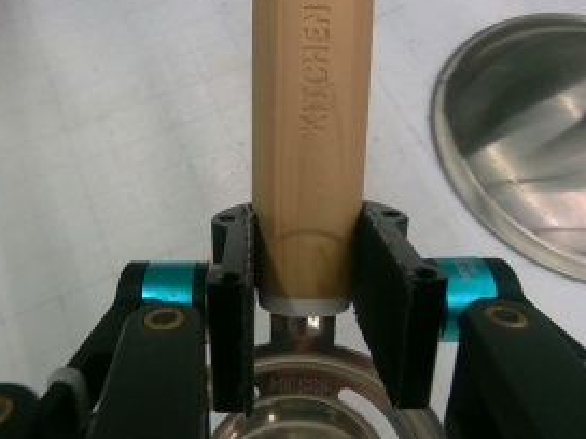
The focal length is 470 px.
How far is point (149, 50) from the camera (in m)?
0.24
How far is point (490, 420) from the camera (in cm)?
6.1
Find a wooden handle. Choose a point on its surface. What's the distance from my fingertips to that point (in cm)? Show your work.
Where the fingertips would meet: at (292, 252), depth ≈ 11.2 cm
Wooden handle: at (311, 1), depth ≈ 8.4 cm
Ahead = object depth − fingertip depth = 8.4 − 11.2 = -2.8 cm
Right of the fingertips ≈ 0.1 cm
Down from the fingertips ≈ -4.7 cm
Total distance = √(ahead² + right² + down²) = √((-2.8)² + 0.1² + (-4.7)²) = 5.5 cm
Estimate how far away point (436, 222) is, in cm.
20.2
